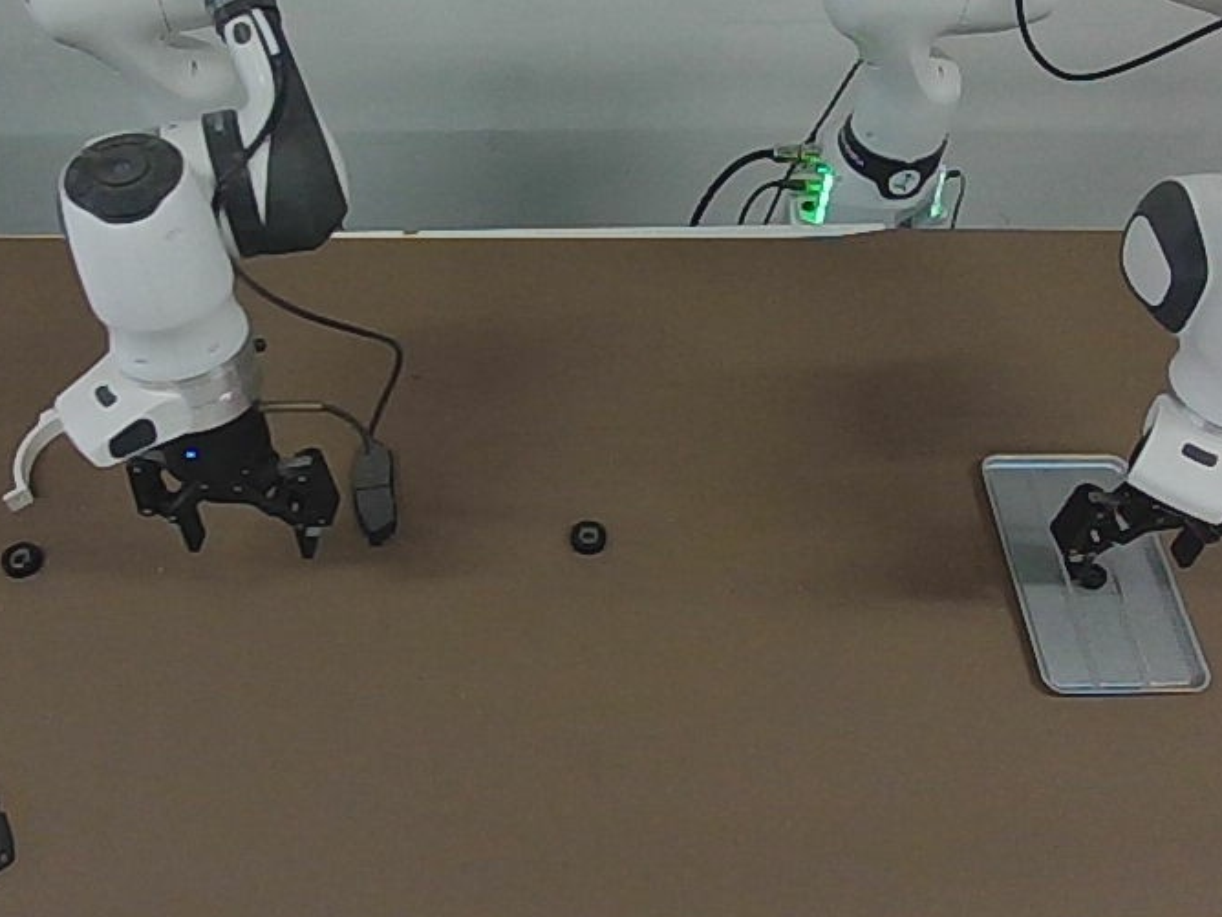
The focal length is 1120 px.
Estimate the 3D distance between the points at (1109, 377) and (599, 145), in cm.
105.1
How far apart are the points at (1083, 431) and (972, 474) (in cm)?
13.4
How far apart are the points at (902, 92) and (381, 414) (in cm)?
66.4
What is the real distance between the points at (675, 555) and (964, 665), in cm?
26.1
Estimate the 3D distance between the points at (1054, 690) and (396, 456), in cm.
61.3
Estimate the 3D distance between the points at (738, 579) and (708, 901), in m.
0.277
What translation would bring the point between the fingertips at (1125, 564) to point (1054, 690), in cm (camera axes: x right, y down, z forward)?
-5.1, 10.7, 1.7
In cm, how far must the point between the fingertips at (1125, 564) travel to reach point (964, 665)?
15.3
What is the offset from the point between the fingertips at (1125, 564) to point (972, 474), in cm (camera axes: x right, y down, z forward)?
-7.5, -7.0, 14.0
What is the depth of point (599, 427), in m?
1.096
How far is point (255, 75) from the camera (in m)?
0.745
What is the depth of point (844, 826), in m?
0.869
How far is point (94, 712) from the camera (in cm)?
91.0
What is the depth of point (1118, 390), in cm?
112.7
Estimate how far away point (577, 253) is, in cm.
123.1
